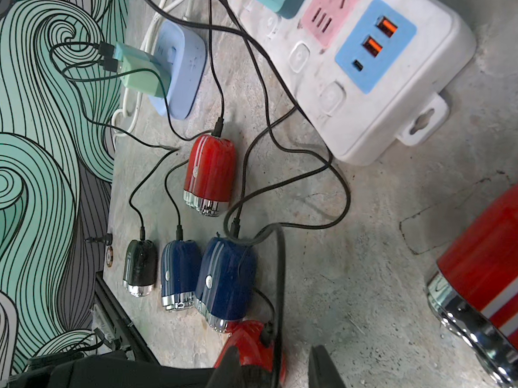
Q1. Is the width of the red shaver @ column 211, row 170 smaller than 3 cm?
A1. No

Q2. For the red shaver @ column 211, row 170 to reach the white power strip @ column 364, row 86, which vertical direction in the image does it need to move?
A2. up

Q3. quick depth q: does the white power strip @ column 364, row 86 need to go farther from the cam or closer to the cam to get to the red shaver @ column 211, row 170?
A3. farther

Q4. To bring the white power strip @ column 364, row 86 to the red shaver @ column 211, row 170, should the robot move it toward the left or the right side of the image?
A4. left

